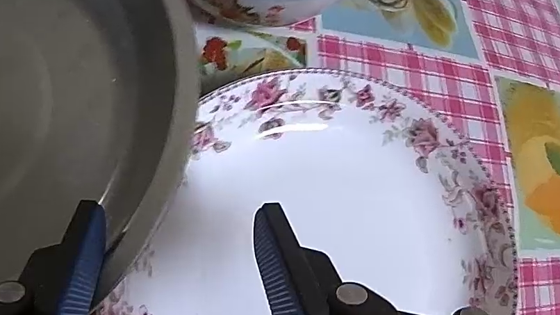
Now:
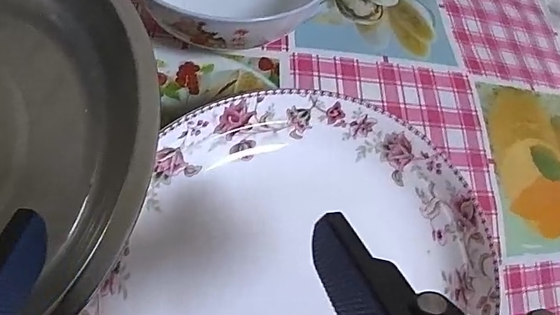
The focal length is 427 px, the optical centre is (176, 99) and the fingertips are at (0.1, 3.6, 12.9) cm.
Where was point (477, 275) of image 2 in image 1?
[496, 265]
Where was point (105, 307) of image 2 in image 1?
[130, 285]
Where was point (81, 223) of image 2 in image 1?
[109, 199]
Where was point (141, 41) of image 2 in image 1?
[178, 10]
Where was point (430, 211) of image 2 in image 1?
[452, 198]
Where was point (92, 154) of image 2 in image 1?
[120, 127]
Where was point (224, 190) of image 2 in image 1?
[253, 168]
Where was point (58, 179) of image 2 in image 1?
[83, 152]
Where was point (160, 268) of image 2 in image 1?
[187, 246]
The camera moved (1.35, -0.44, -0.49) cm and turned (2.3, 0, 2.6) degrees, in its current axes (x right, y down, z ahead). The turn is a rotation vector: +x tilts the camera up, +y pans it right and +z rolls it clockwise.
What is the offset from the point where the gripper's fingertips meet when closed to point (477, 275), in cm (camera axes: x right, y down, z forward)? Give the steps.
Same point in image 1: (496, 265)
Lens distortion: too large to triangulate
Estimated depth: about 13.9 cm
Right of the camera: about 13.1 cm
Down from the camera: about 7.6 cm
From the fingertips = (right, down, depth) - fingertips = (13.1, 7.6, 13.9) - (0.1, 3.6, 12.9) = (13.0, 4.0, 1.0) cm
Between the fingers? no
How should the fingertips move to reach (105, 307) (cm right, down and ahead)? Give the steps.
Same point in image 1: (130, 285)
Lens distortion: too large to triangulate
Estimated depth: about 15.0 cm
Right of the camera: about -2.7 cm
Down from the camera: about 8.1 cm
From the fingertips = (right, down, depth) - fingertips = (-2.7, 8.1, 15.0) - (0.1, 3.6, 12.9) = (-2.8, 4.5, 2.1) cm
Between the fingers? no
